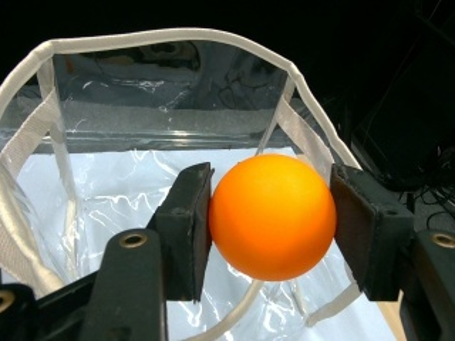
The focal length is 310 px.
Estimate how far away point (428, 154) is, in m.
1.447
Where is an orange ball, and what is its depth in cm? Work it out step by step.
Location: (272, 213)
Edge pixels: (227, 172), (317, 262)
Size in pixels = sqrt((317 - 227)^2 + (262 - 172)^2) = 127 px
Actual size ≈ 3.6 cm
Distance from the camera = focal length * actual size / size in pixels = 310 * 3.6 / 127 = 8.8 cm
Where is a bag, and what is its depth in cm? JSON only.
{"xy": [118, 108], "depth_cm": 32.7}
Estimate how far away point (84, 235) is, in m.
0.342
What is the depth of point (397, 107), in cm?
136.8
